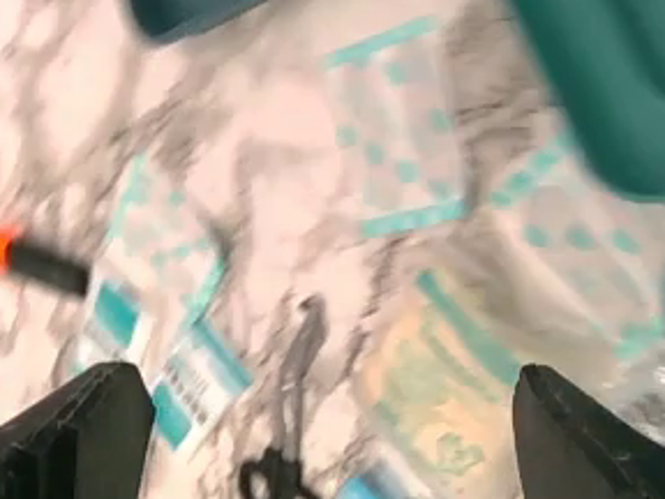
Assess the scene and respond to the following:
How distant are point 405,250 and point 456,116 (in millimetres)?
69

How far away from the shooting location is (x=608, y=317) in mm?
363

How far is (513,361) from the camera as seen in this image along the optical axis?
373mm

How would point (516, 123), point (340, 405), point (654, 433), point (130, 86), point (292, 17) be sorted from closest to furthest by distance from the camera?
1. point (654, 433)
2. point (516, 123)
3. point (292, 17)
4. point (340, 405)
5. point (130, 86)

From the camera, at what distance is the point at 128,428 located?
0.138 meters

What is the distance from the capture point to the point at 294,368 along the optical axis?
0.484m

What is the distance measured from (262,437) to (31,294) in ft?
0.730

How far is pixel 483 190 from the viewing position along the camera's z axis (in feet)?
1.272

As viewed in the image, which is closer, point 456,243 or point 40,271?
point 456,243

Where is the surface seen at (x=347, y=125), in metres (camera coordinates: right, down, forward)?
(0.007, -0.058, 0.427)

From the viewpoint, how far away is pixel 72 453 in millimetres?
113

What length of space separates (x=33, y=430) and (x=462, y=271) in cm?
30.8

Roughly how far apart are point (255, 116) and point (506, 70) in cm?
14.5

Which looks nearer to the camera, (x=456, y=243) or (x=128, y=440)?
(x=128, y=440)

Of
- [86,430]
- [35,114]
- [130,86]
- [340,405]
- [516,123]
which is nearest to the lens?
[86,430]

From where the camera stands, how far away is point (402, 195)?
415mm

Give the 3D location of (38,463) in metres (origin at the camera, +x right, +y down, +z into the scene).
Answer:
(-0.033, 0.024, 0.101)

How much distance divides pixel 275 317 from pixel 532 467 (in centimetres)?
36.1

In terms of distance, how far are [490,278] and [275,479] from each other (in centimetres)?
19.0

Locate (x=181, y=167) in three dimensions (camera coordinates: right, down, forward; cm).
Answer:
(-8.4, -4.5, 50.8)

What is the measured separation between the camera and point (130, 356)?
573 millimetres

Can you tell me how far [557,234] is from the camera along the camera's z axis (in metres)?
0.370

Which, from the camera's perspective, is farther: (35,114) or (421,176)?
(35,114)
